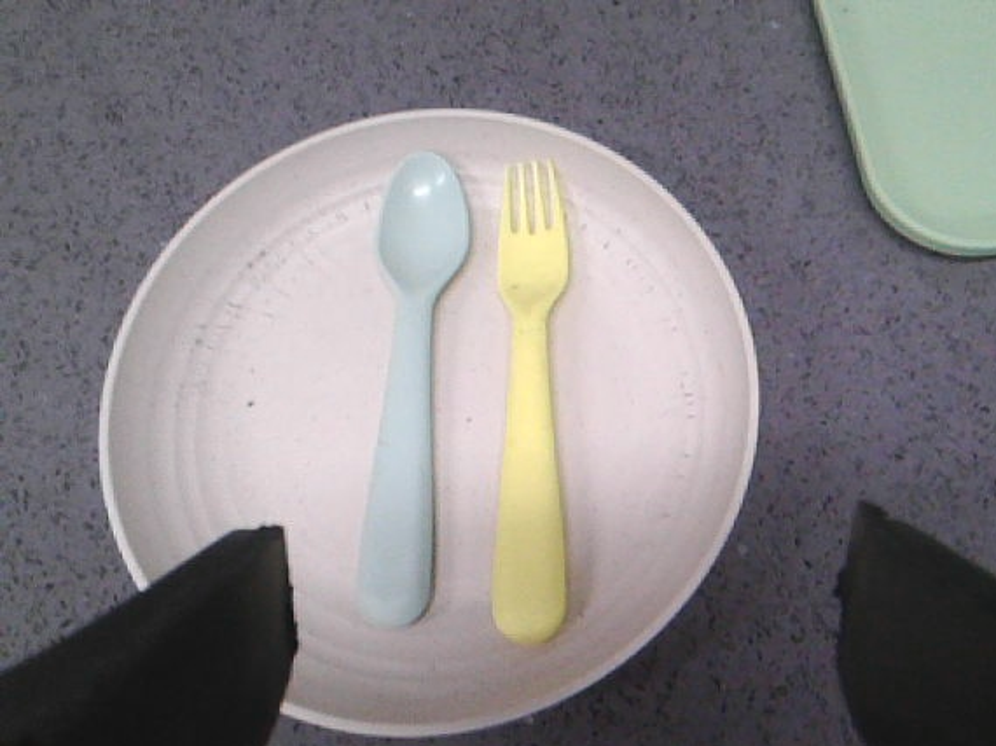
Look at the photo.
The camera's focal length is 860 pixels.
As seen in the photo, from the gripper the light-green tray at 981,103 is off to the right.
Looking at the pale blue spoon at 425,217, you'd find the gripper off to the right in this shot.
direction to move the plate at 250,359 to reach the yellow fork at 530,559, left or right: right
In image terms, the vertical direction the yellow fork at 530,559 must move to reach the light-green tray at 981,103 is up.
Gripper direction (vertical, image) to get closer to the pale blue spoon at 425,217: up.
